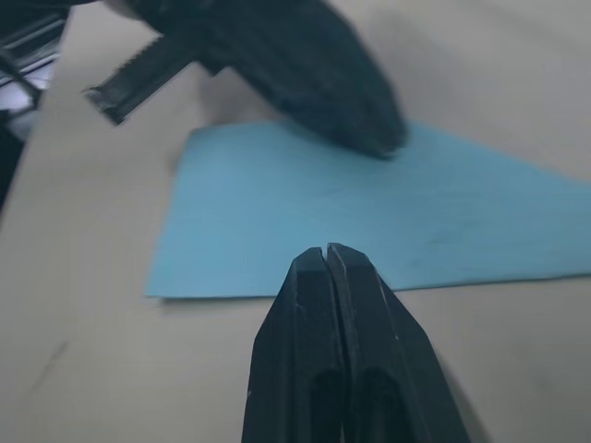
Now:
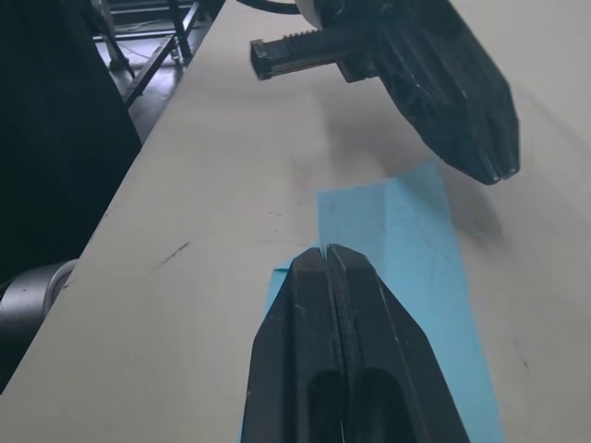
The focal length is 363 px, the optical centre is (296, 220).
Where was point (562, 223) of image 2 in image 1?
[538, 130]
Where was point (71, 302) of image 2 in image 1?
out of view
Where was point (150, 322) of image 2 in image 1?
out of view
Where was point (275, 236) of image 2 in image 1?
[172, 283]
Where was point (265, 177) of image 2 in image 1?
[149, 200]
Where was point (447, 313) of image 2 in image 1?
hidden
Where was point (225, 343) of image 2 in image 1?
out of view
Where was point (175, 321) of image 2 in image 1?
out of view
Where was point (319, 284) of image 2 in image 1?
on the gripper
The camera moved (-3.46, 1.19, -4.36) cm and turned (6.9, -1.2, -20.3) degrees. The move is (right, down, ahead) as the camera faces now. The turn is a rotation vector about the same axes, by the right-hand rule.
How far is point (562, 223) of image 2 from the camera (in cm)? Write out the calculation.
In image 1: (538, 130)
Lens distortion: small
With the camera's turn undone = (538, 130) rotated by (-6.9, 1.2, 20.3) degrees = (556, 264)
Parallax in y = 264 - 223 = 41 px
Pixels from centre = 264 - 220 = 44 px
Depth = (focal length · move down - pixels from centre · move ahead) / parallax = (363 · 1.19 - 44 · (-4.36)) / 41 = (431.97 - (-191.84)) / 41 = 623.81 / 41 = 15.2 cm
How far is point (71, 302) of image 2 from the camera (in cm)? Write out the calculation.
In image 1: out of view, so can't triangulate
Estimated depth ≈ 14.0 cm
